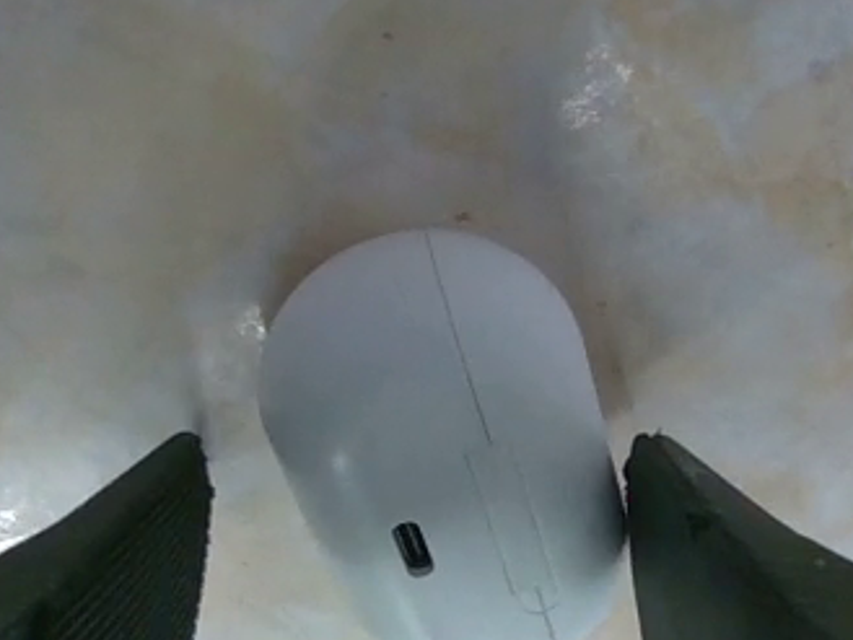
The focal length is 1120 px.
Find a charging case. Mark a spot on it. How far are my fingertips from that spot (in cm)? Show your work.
Where the fingertips would meet: at (417, 462), depth ≈ 14.9 cm
Charging case: at (442, 446), depth ≈ 12.7 cm
Ahead = object depth - fingertip depth = 12.7 - 14.9 = -2.2 cm
Right of the fingertips ≈ 0.3 cm
Down from the fingertips ≈ -0.5 cm
Total distance = sqrt(ahead^2 + right^2 + down^2) = sqrt((-2.2)^2 + 0.3^2 + (-0.5)^2) = 2.3 cm
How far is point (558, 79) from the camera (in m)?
0.131
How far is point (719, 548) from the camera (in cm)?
10.5
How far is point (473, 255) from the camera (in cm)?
13.1
